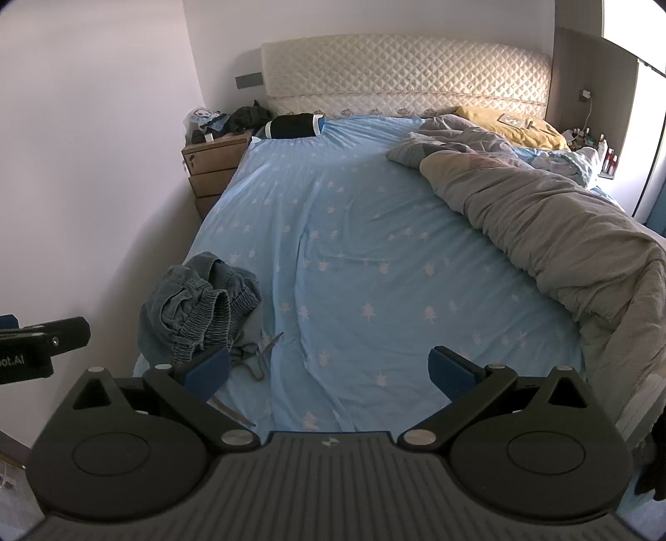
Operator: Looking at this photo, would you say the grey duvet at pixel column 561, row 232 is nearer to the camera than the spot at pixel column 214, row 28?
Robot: yes
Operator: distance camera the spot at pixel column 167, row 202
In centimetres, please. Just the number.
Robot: 134.3
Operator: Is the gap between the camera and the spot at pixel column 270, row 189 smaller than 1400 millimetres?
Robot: yes
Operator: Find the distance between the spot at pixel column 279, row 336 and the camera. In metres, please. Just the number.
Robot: 0.604
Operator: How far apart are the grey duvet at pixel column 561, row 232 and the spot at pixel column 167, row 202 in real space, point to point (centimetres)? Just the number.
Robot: 156.9
